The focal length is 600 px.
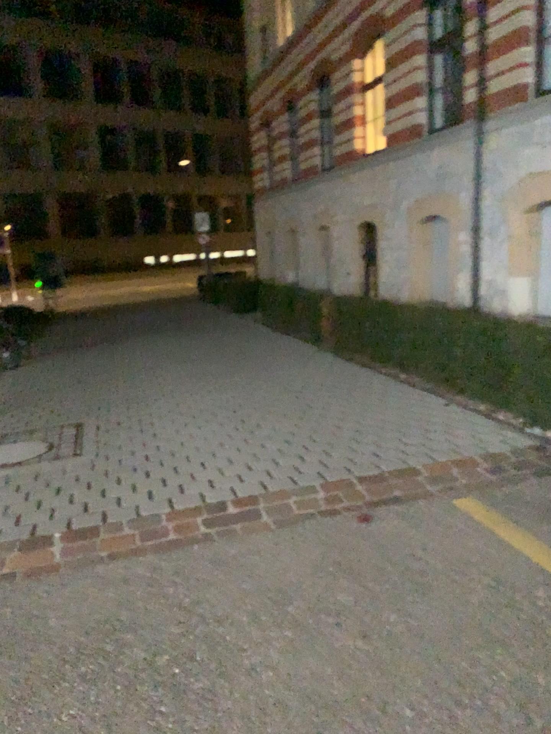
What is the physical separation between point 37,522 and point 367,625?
2.19 meters

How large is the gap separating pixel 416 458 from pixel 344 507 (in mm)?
821

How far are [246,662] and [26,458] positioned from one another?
3.10 meters

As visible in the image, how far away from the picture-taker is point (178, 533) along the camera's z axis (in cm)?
338

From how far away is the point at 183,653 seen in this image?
234 centimetres

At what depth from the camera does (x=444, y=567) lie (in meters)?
2.81

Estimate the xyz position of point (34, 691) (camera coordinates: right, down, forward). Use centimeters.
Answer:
(-88, 123, 221)

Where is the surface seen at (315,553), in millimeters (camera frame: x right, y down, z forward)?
(209, 984, 3035)

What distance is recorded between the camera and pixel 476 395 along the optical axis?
4.99 m

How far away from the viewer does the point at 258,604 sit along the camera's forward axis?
2.62 m

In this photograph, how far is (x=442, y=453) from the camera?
416 centimetres

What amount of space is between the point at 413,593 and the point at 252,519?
1151 millimetres

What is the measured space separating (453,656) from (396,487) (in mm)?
1548

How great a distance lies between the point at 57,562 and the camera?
10.4 ft

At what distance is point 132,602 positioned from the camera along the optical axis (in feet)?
8.98

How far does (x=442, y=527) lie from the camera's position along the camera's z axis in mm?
3203

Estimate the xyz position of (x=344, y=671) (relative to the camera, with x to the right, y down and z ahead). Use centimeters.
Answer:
(25, 114, 218)
